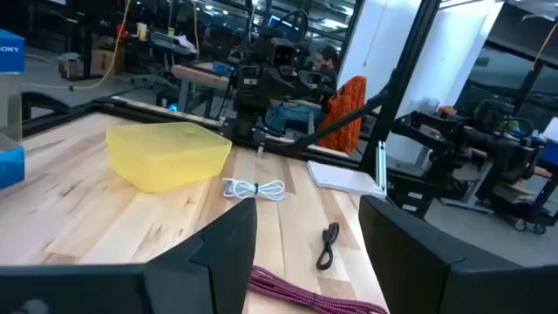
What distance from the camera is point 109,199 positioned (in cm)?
39.1

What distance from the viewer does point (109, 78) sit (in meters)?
4.119

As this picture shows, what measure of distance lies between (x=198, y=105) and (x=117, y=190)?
246.4cm

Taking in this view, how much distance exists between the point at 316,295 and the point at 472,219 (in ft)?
11.646

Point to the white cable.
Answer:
(254, 188)

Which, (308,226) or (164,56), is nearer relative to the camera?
(308,226)

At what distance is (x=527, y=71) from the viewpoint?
4.694 meters

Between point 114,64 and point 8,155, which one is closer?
point 8,155

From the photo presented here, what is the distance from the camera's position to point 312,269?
373mm

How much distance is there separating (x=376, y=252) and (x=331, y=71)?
98.43 inches

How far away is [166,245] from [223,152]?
0.728 feet

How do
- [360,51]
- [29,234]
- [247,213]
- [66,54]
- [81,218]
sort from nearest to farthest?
[247,213] → [29,234] → [81,218] → [66,54] → [360,51]

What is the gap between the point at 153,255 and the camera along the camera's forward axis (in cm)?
31.9

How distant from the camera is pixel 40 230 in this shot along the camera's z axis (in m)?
0.306

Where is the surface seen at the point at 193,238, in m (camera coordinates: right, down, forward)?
(-0.022, 0.020, 0.070)

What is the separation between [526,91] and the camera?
4741mm

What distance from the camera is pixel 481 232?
9.350 feet

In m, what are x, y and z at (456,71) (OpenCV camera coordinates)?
(2.623, -1.315, 4.201)
